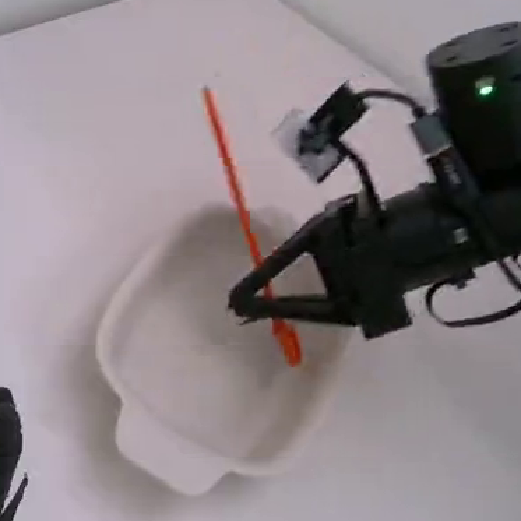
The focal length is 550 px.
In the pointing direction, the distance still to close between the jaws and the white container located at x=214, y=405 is 19 cm.
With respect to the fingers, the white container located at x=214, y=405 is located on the left.
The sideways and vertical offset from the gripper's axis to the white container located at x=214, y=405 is 5 cm to the left and 19 cm down.
